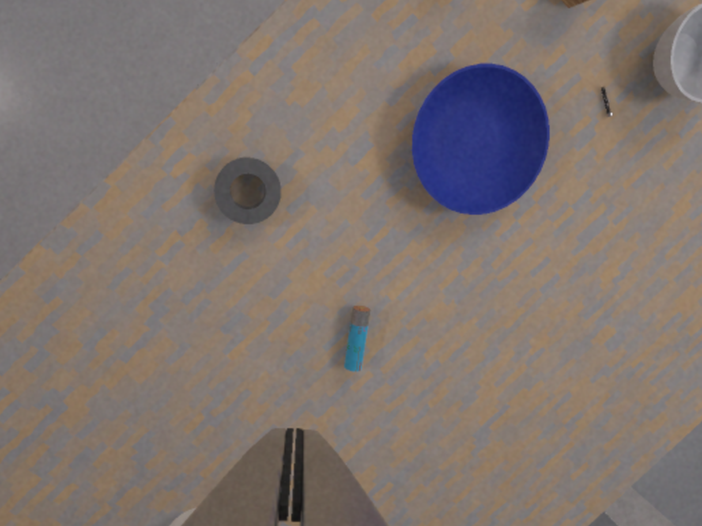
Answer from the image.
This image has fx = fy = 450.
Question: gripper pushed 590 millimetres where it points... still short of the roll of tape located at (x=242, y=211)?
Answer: No.

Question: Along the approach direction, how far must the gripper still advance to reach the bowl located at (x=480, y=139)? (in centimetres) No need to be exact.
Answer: 30 centimetres.

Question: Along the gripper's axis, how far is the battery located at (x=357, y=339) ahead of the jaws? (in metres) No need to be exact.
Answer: 0.30 metres.

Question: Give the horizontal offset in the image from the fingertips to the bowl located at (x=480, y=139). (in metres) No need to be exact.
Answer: Right 0.18 metres.

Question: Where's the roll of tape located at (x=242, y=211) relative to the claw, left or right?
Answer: Left.

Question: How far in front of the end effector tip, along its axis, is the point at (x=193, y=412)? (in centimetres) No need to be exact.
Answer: 31 centimetres.

